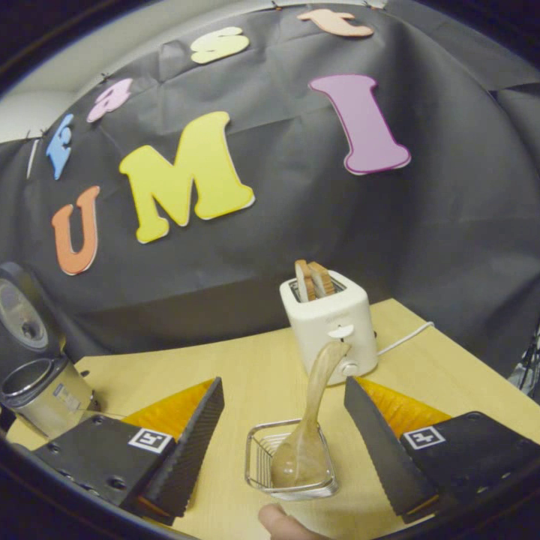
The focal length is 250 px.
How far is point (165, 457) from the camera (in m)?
0.063
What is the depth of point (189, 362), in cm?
57.6
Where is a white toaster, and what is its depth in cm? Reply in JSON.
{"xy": [331, 317], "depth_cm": 33.9}
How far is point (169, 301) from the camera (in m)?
0.635
